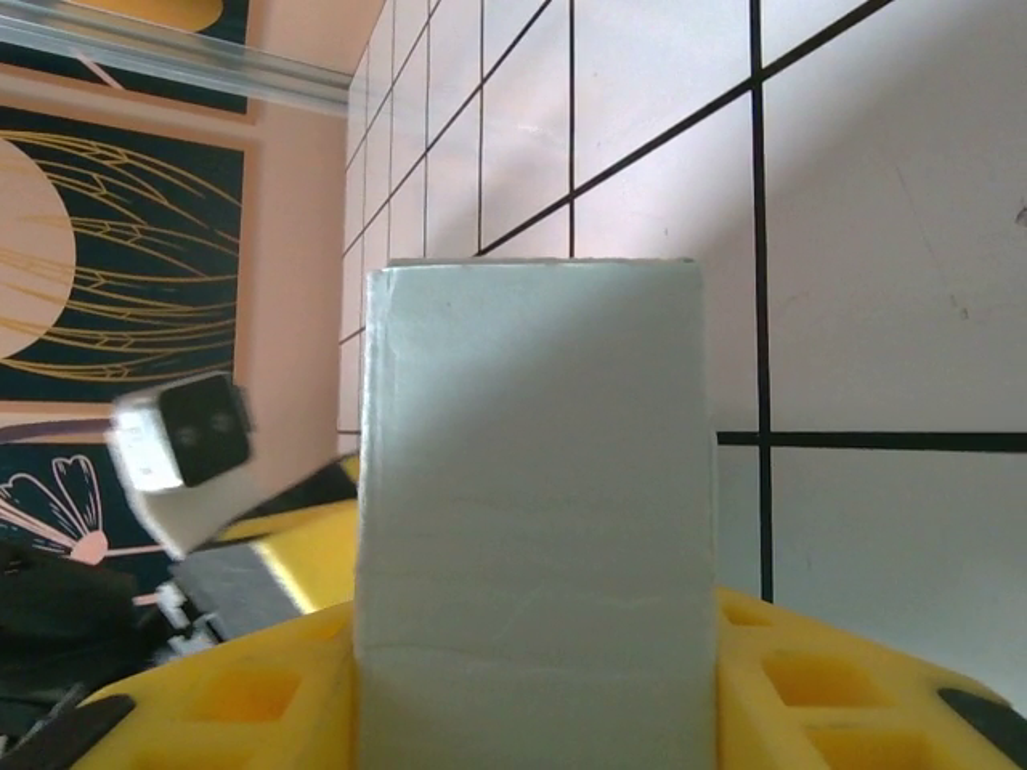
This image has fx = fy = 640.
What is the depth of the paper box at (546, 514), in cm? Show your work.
Real span ≈ 3.7 cm
Edge pixels: (361, 514), (710, 514)
Apparent span = 710 - 361 = 349 px
Depth = focal length * real span / apparent span = 640 * 3.7 / 349 = 6.8 cm
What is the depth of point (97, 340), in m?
0.681
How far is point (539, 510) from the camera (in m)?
0.067
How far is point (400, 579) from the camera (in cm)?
6.8
